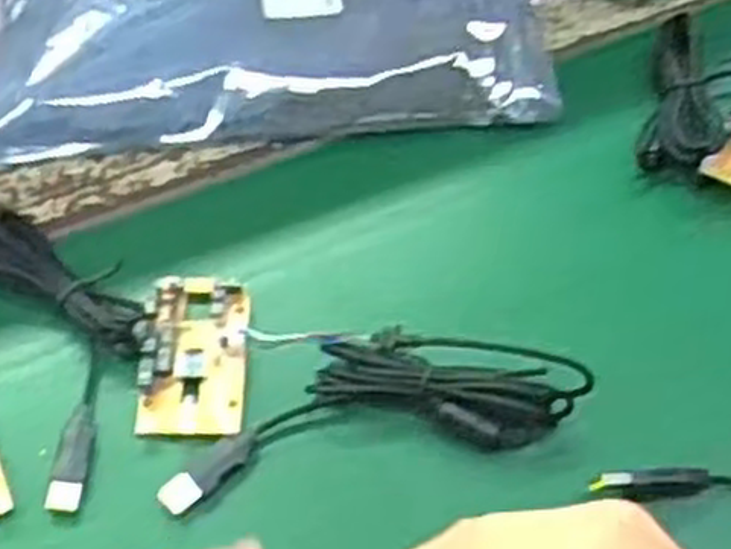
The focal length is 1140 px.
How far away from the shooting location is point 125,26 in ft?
1.974

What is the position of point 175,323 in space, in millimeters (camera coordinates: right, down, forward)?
(-85, 22, 502)

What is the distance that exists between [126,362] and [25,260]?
0.079 m

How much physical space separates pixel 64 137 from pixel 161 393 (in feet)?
0.545

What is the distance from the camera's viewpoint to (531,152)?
0.590m

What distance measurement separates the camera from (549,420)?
0.484 m

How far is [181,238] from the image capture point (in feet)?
1.802

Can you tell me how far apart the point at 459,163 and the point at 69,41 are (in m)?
0.213

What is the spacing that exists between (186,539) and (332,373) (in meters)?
0.097

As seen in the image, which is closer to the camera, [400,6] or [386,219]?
[386,219]

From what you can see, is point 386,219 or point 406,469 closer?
point 406,469

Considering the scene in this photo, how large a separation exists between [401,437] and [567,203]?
16.0cm

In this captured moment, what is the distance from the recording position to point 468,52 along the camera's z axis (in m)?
0.609

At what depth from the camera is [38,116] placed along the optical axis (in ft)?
1.879

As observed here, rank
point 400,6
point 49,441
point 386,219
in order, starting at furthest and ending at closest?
1. point 400,6
2. point 386,219
3. point 49,441

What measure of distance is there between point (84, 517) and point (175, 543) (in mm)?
40

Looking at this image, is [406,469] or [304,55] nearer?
[406,469]

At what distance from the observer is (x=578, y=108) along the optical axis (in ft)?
1.984

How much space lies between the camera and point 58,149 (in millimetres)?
575

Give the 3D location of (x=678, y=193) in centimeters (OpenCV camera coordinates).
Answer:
(15.0, -3.8, 58.3)

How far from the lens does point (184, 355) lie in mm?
494

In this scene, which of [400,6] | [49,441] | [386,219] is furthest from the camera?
[400,6]

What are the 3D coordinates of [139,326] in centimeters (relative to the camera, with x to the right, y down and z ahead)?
(-10.1, 2.3, 49.9)
